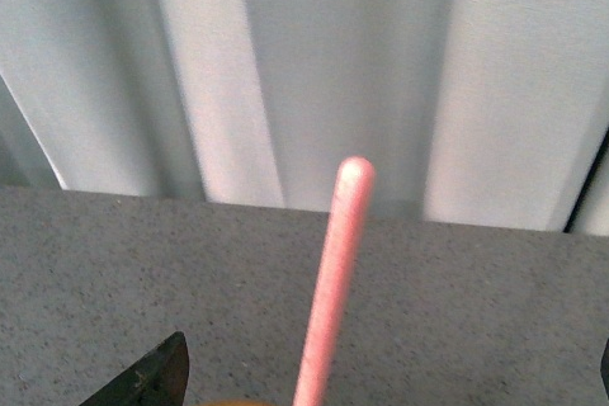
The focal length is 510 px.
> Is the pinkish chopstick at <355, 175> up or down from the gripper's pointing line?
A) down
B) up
B) up
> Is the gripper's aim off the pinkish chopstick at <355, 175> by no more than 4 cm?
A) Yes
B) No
A) Yes
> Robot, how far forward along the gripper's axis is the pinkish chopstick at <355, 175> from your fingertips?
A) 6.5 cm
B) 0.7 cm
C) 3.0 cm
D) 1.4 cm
C) 3.0 cm
